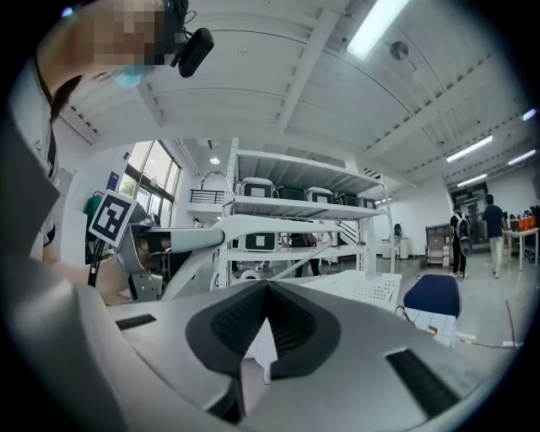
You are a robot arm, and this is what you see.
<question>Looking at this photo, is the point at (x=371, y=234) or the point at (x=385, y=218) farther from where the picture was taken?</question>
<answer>The point at (x=385, y=218).</answer>
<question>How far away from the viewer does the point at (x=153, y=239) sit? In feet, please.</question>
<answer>Approximately 0.4 feet.</answer>
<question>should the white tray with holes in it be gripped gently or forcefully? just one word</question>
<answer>gently</answer>
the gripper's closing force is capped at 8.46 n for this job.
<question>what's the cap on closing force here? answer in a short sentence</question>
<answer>the closing force is capped at 8.46 n.</answer>
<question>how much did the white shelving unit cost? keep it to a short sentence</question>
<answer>i can't tell its price from a photo.</answer>
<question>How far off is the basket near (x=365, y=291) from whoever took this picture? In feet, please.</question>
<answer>Approximately 1.4 feet.</answer>
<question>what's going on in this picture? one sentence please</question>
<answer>it's a fisheye view from a gripper in a bright indoor workspace, with a white shelving unit in the middle and a few people around.</answer>
